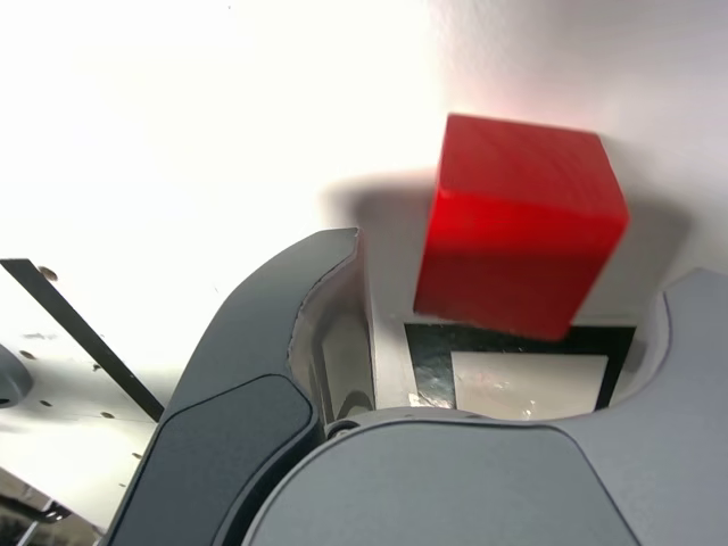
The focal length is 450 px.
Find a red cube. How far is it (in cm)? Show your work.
Position in the image: (519, 226)
Edge pixels: (430, 210), (617, 246)
Size in pixels = √((617 − 430)² + (246 − 210)²) = 190 px
Physical size ≈ 4.0 cm
Depth = focal length × physical size / size in pixels = 450 × 4.0 / 190 = 9.5 cm
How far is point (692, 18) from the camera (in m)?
0.096
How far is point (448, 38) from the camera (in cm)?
10.8
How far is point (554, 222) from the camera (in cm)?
9.3
